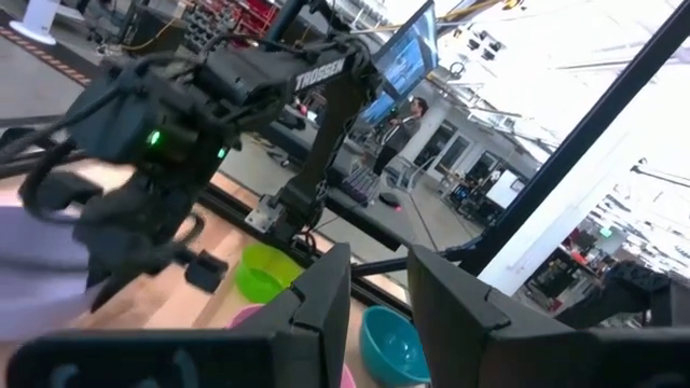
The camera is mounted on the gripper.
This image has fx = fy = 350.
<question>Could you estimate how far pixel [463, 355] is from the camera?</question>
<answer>Approximately 6.7 centimetres.</answer>
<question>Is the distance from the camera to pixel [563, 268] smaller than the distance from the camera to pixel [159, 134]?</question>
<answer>no</answer>
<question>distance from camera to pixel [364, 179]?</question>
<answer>That's 134.6 centimetres.</answer>
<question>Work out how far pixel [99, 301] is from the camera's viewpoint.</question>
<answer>Roughly 33.7 centimetres.</answer>
